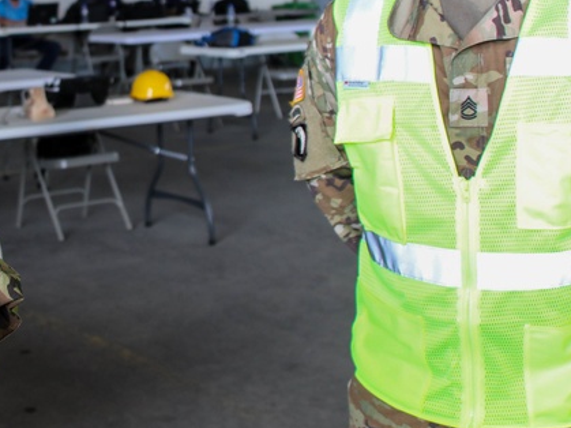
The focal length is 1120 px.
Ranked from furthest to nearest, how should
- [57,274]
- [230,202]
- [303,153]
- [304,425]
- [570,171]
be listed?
[230,202], [57,274], [304,425], [303,153], [570,171]

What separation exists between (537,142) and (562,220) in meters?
0.12

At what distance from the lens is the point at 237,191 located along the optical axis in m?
7.21

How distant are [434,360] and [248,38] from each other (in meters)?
7.96

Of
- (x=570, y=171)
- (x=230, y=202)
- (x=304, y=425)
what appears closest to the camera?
(x=570, y=171)

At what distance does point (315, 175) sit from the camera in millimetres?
2016

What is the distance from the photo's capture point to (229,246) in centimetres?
590

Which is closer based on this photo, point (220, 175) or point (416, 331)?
point (416, 331)

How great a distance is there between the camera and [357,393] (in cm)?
193

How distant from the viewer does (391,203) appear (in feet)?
5.88

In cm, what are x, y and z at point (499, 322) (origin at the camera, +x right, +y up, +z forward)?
(31, -16, 172)

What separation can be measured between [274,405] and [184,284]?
1.52 m

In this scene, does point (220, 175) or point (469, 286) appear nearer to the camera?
point (469, 286)

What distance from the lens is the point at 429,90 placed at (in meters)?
1.75

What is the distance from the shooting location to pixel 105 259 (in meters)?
5.67

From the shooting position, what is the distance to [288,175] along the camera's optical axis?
7716mm

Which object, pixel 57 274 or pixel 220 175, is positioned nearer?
pixel 57 274

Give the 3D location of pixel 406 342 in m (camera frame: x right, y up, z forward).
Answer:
(0.19, -0.20, 1.80)

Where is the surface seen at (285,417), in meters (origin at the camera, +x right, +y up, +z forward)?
(0.00, -0.66, 3.71)

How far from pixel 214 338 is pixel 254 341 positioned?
0.53 ft

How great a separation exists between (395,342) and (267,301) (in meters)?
3.14

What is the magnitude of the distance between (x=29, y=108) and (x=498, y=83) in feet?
13.8

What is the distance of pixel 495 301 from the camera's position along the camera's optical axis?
1.72 metres
